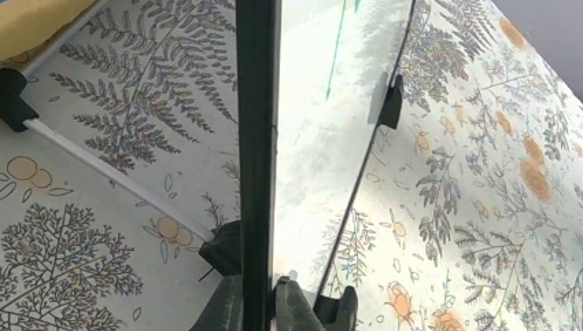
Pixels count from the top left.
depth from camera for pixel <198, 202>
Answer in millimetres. 258 mm
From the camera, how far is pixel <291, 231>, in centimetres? 14.2 cm
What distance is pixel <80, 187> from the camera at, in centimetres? 22.5 cm
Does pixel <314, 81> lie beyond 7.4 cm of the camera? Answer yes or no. Yes
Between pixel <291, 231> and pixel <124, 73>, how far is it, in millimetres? 161 mm
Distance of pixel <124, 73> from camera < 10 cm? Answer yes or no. No
